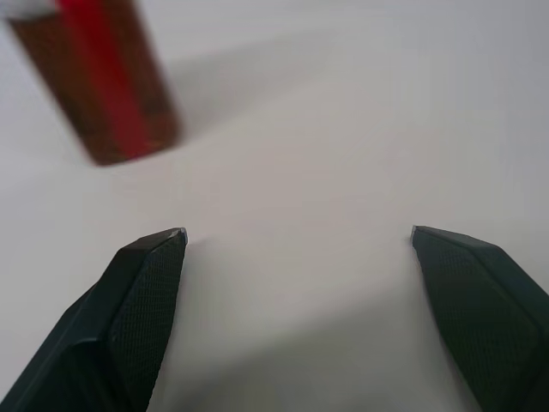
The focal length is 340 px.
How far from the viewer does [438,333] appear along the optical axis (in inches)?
3.59

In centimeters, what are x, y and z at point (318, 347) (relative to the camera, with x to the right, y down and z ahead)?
(1.2, 3.7, 9.1)

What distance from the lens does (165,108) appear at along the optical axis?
14.3cm

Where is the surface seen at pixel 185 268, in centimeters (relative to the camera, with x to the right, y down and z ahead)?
(-2.9, 1.9, 11.0)

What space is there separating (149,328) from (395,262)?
0.240 feet

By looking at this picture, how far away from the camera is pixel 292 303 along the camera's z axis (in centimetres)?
10.0

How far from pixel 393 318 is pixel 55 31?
0.135 metres

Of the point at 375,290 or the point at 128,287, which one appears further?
the point at 375,290

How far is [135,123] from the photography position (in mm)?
140

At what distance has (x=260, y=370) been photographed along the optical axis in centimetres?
8.8

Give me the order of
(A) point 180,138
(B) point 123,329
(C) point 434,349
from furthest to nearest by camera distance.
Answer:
(A) point 180,138
(C) point 434,349
(B) point 123,329

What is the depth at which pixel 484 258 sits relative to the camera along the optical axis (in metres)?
0.071

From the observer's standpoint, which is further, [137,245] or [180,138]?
[180,138]

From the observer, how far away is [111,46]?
11.5 centimetres

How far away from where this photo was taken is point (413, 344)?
88mm

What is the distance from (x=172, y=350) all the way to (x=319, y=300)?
0.043m

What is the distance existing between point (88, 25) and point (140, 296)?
0.093m

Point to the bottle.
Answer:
[104, 86]
